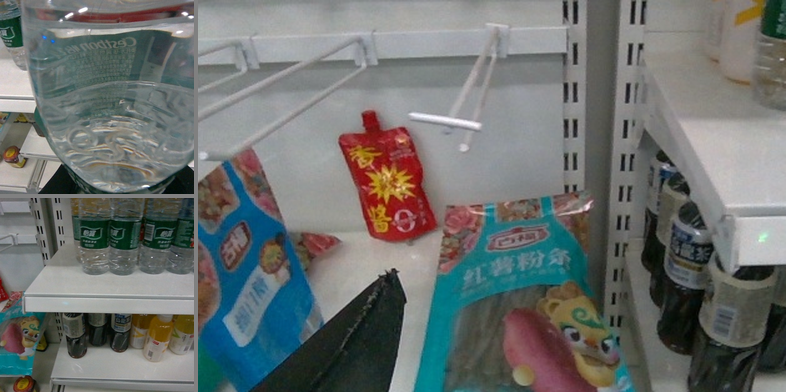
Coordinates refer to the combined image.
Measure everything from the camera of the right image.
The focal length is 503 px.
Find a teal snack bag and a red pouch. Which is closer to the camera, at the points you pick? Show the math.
Teal snack bag: at (525, 357), depth ≈ 44.1 cm
Red pouch: at (384, 183), depth ≈ 64.3 cm
Compare the depths: 44.1 < 64.3
Closer to the camera: teal snack bag
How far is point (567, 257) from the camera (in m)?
0.561
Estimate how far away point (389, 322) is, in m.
0.092
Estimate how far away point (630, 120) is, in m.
0.646
